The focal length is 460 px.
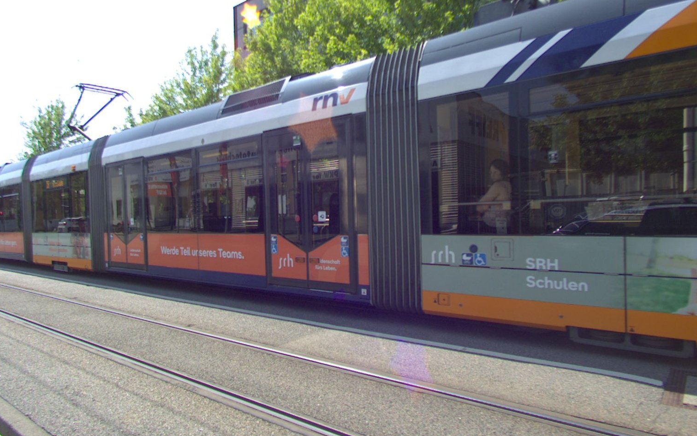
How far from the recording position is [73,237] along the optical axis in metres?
10.6

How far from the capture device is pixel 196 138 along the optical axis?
763cm

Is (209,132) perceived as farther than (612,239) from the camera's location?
Yes

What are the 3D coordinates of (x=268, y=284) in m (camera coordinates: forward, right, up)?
(6.67, -1.19, -0.95)

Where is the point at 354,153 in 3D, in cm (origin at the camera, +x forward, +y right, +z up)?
(853, 10, 115)

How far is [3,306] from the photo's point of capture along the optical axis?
734cm

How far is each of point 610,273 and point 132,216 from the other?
8745 mm

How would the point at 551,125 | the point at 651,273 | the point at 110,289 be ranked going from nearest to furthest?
the point at 651,273, the point at 551,125, the point at 110,289

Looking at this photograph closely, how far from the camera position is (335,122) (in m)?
5.82

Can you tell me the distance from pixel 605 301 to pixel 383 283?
221 centimetres

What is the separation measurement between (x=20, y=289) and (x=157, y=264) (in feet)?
12.6

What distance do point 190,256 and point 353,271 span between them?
3466 mm

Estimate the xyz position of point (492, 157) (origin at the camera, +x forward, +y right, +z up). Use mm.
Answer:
(4814, 1443, 593)

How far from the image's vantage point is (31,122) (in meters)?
34.2

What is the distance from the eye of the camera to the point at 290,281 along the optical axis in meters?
6.38

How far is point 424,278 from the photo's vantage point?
5.27 meters

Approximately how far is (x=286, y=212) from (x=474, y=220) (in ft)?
8.65

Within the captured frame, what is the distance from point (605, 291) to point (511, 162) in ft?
4.47

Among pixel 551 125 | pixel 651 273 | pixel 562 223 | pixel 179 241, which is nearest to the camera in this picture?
pixel 651 273

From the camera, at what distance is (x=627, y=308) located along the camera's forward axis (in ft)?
13.4

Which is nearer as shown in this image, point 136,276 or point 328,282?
point 328,282

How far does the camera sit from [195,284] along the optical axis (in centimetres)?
773

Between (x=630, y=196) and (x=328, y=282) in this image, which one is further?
(x=328, y=282)
